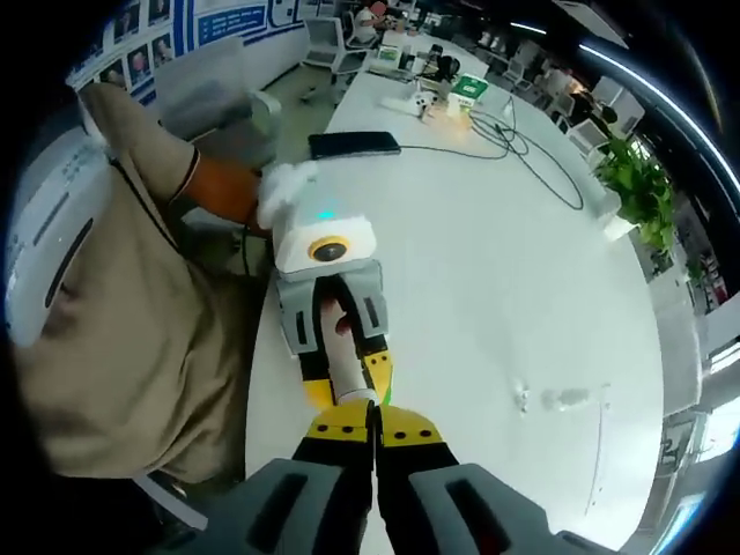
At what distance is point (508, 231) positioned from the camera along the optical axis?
0.384m

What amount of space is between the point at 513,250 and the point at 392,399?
0.307 m

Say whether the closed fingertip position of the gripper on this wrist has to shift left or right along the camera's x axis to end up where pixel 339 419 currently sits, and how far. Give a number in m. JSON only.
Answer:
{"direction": "left", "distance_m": 0.028}

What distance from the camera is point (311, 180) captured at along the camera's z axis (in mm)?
157

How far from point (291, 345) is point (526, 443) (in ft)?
1.050

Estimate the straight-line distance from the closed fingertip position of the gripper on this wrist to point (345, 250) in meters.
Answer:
0.092

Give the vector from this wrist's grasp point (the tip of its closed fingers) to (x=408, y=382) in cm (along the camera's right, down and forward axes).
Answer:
(1.9, 4.9, 12.1)

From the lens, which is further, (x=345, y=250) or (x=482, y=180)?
(x=482, y=180)

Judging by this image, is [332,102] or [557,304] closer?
[557,304]

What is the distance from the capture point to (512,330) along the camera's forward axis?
30.3 cm

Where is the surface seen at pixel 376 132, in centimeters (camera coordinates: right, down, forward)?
(-0.8, -29.7, 41.1)

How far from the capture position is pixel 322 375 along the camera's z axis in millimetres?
170

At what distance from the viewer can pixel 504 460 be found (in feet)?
0.730

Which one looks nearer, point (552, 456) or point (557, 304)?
point (552, 456)

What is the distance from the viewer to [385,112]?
0.484 meters

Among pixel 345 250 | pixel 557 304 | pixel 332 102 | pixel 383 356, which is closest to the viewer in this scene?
pixel 345 250

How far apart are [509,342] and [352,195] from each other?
0.304 m

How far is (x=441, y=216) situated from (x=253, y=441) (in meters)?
0.384

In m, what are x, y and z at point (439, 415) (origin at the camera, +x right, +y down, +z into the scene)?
(0.065, 0.145, 0.238)

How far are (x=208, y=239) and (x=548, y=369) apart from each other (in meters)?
0.626

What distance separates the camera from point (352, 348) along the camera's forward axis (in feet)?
0.830

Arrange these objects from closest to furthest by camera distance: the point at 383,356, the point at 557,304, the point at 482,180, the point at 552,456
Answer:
the point at 383,356 → the point at 552,456 → the point at 557,304 → the point at 482,180

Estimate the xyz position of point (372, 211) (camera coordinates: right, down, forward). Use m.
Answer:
(-0.011, -0.104, 0.335)

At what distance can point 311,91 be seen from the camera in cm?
186.8

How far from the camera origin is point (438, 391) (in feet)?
0.820

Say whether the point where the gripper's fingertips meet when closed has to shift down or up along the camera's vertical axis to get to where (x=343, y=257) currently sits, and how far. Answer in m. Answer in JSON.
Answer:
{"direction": "up", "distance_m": 0.075}

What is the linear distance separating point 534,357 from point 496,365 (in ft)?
0.249
